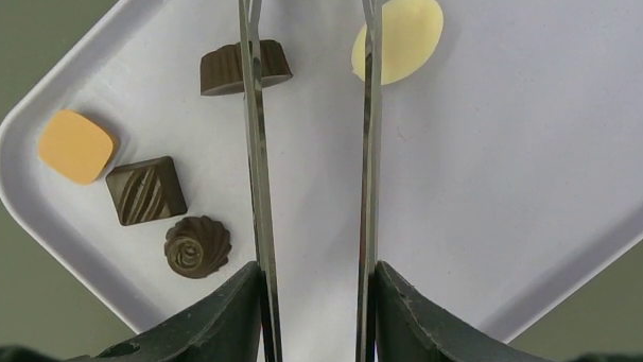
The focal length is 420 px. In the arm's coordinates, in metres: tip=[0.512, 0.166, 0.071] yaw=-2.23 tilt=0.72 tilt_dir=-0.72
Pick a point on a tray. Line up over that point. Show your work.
Tray: pixel (524, 142)
Going straight down, the gripper lands at: (314, 242)
Gap right in the image ≈ 0.094 m
Gap up in the image ≈ 0.046 m
Image right, in the arm's axes = (cos(yaw), sin(yaw)) = (cos(-2.23), sin(-2.23)) = (-0.612, -0.790)
Image up, in the arm's axes = (-sin(yaw), cos(yaw)) = (0.790, -0.612)
Move = gap right * image right + gap up * image up = 0.094 * (-0.612, -0.790) + 0.046 * (0.790, -0.612) = (-0.021, -0.102) m
Target = tip + move = (0.512, 0.166) + (-0.021, -0.102) = (0.491, 0.064) m
Length of the move = sqrt((-0.021)^2 + (-0.102)^2) = 0.104 m
Lined up to begin with (within 0.02 m)? 0.104 >= 0.02, so no
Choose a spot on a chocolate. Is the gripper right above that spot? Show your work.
Chocolate: pixel (144, 189)
Going straight down, the gripper lands at: (314, 242)
Gap right in the image ≈ -0.072 m
Gap up in the image ≈ 0.026 m
Image right, in the arm's axes = (cos(yaw), sin(yaw)) = (cos(-2.23), sin(-2.23)) = (-0.612, -0.790)
Image up, in the arm's axes = (-sin(yaw), cos(yaw)) = (0.790, -0.612)
Move = gap right * image right + gap up * image up = -0.072 * (-0.612, -0.790) + 0.026 * (0.790, -0.612) = (0.065, 0.041) m
Target = tip + move = (0.512, 0.166) + (0.065, 0.041) = (0.577, 0.207) m
Length of the move = sqrt(0.065^2 + 0.041^2) = 0.077 m
Lined up (within 0.02 m)? 0.077 >= 0.02, so no
